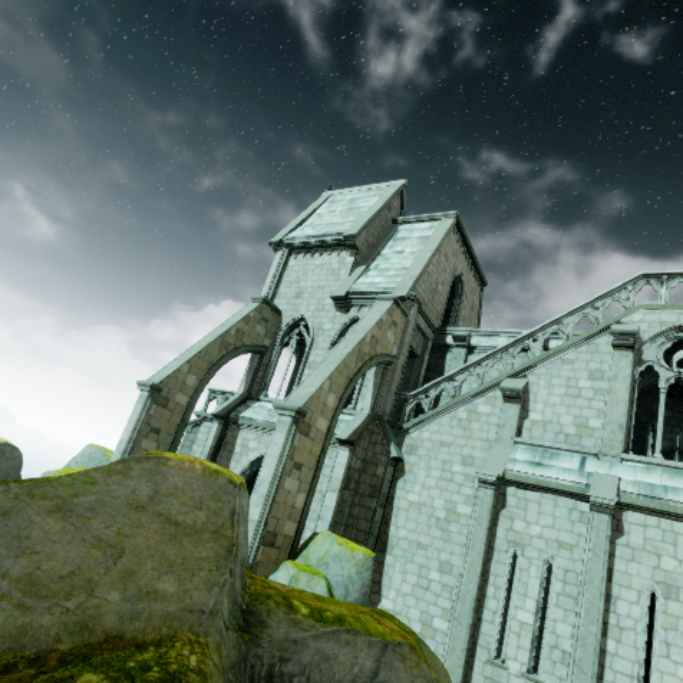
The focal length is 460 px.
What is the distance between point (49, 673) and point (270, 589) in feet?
9.14

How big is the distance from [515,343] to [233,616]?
568 inches

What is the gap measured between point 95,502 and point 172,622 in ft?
5.15

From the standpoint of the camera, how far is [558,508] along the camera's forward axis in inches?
513

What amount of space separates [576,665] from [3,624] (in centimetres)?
1244

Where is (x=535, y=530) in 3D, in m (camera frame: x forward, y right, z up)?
(13.06, 5.72, -5.56)

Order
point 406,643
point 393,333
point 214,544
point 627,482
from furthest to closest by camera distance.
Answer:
point 393,333, point 627,482, point 406,643, point 214,544

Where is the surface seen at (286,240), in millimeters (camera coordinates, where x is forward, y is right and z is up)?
(24811, -2905, 5289)

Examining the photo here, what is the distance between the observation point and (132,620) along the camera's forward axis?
4.40 meters

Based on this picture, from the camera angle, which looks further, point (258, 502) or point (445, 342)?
point (445, 342)

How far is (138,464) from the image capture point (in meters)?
5.56

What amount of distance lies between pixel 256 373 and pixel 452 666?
46.9 ft

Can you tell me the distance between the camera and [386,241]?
2381cm

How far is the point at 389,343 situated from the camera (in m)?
18.1

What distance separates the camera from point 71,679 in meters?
3.65

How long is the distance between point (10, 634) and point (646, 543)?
13.7 m

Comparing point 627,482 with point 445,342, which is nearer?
point 627,482

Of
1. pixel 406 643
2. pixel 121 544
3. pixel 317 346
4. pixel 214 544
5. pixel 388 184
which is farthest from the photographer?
pixel 388 184

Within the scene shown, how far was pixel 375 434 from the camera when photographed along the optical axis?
17449 mm

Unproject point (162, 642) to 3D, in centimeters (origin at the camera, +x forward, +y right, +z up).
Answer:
(432, -174, -294)

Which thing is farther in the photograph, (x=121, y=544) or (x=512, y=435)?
(x=512, y=435)

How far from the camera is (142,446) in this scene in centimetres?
1703

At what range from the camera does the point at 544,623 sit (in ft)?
41.7
